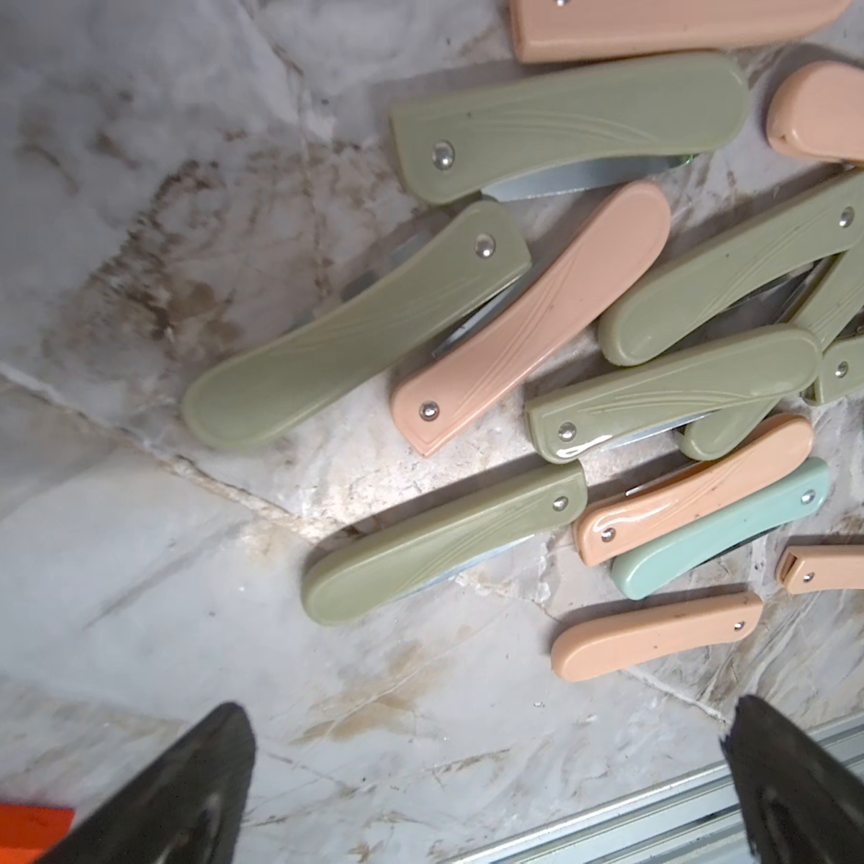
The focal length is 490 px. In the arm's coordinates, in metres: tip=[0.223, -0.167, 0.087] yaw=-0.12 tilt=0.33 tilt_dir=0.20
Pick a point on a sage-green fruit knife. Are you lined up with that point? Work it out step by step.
Sage-green fruit knife: at (587, 127)
Going straight down, the gripper lands at: (427, 544)
Gap right in the image ≈ 0.045 m
Gap up in the image ≈ 0.108 m
Image right, in the arm's axes = (cos(yaw), sin(yaw)) = (cos(-0.12), sin(-0.12)) = (0.993, -0.120)
Image up, in the arm's axes = (-sin(yaw), cos(yaw)) = (0.120, 0.993)
Move = gap right · image right + gap up · image up = 0.045 · (0.993, -0.120) + 0.108 · (0.120, 0.993) = (0.058, 0.102) m
Goal = tip + move = (0.223, -0.167) + (0.058, 0.102) = (0.281, -0.065) m
Length of the move = √(0.058² + 0.102²) = 0.117 m
Lined up (within 0.02 m)? 0.117 ≥ 0.02, so no
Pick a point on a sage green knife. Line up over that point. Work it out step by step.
Sage green knife: at (688, 289)
Going straight down, the gripper lands at: (427, 544)
Gap right in the image ≈ 0.082 m
Gap up in the image ≈ 0.070 m
Image right, in the arm's axes = (cos(yaw), sin(yaw)) = (cos(-0.12), sin(-0.12)) = (0.993, -0.120)
Image up, in the arm's axes = (-sin(yaw), cos(yaw)) = (0.120, 0.993)
Move = gap right · image right + gap up · image up = 0.082 · (0.993, -0.120) + 0.070 · (0.120, 0.993) = (0.090, 0.060) m
Goal = tip + move = (0.223, -0.167) + (0.090, 0.060) = (0.313, -0.107) m
Length of the move = √(0.090² + 0.060²) = 0.108 m
Lined up already (within 0.02 m)? 0.108 ≥ 0.02, so no
